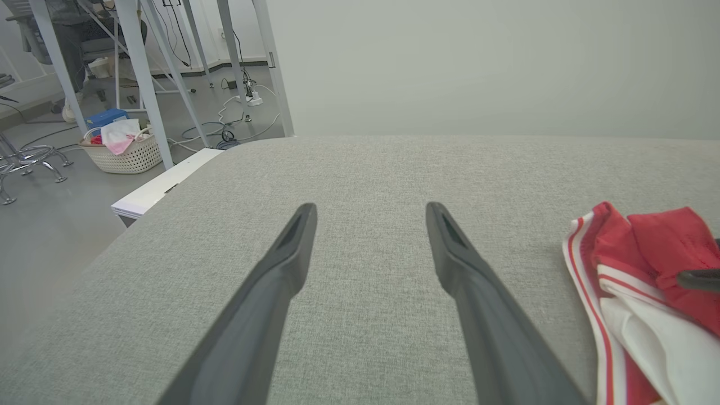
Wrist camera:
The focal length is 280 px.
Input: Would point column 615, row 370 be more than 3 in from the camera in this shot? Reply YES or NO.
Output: YES
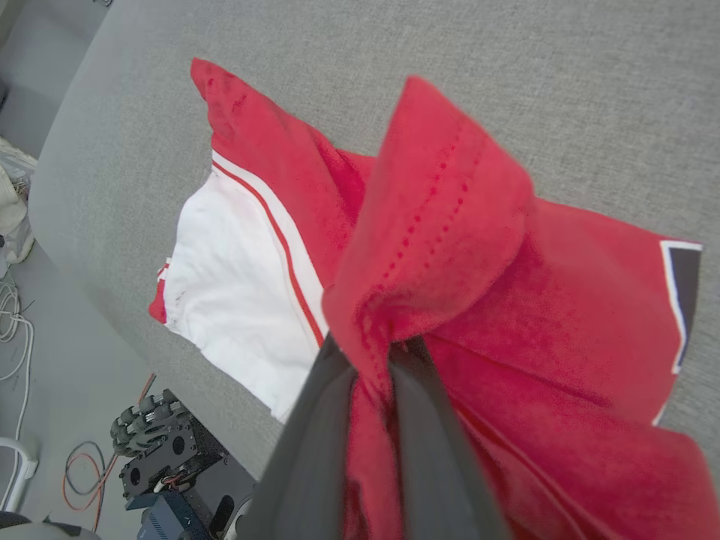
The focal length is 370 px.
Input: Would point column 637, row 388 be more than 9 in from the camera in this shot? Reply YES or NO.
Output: NO
